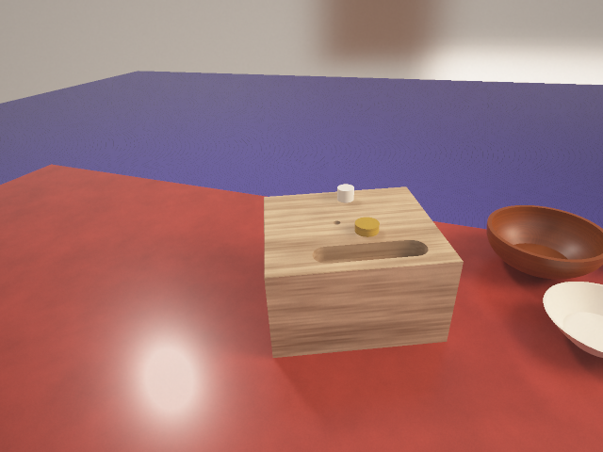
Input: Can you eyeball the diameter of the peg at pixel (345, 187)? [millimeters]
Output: 15
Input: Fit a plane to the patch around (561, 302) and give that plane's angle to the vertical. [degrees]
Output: 44
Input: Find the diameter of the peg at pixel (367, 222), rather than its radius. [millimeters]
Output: 19
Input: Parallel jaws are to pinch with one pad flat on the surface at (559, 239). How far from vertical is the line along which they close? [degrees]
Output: 44
